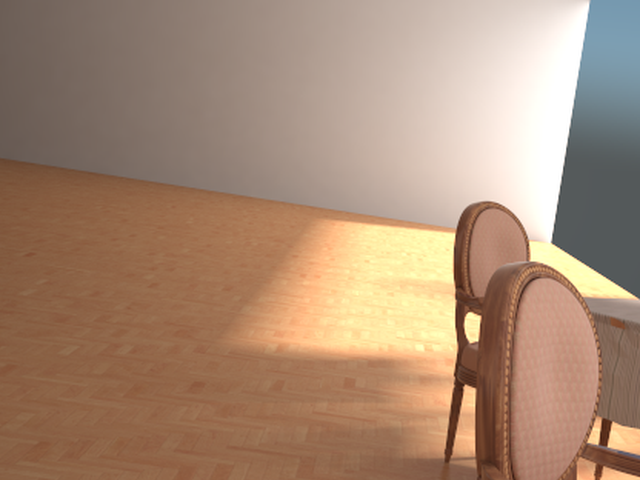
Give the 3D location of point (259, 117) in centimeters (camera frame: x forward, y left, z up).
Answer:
(1906, 83, 170)

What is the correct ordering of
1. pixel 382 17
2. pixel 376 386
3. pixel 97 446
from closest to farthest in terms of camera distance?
1. pixel 97 446
2. pixel 376 386
3. pixel 382 17

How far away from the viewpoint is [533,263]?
89.6 inches

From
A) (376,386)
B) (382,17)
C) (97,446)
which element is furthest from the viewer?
(382,17)

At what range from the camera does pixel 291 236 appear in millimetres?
13544

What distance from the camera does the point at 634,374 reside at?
396cm

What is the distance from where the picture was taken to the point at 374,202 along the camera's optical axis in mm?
19071

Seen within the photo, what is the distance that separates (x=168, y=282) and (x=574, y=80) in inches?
449

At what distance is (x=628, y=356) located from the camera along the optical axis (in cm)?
398

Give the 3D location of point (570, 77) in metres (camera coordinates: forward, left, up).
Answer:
(18.81, -3.49, 2.27)

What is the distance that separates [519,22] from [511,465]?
56.0 feet

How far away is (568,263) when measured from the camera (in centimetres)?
1550

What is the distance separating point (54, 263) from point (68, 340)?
265 centimetres

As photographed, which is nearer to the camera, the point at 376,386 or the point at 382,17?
the point at 376,386

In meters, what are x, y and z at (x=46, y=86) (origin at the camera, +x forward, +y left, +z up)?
(19.17, 3.73, 2.11)

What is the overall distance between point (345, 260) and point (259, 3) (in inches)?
315

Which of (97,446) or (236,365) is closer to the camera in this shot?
(97,446)

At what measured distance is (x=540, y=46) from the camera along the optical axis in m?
18.8

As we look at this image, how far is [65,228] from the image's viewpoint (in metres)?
11.0

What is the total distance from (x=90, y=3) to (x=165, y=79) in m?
1.45

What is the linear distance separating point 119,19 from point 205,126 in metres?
1.88

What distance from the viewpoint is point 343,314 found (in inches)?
328
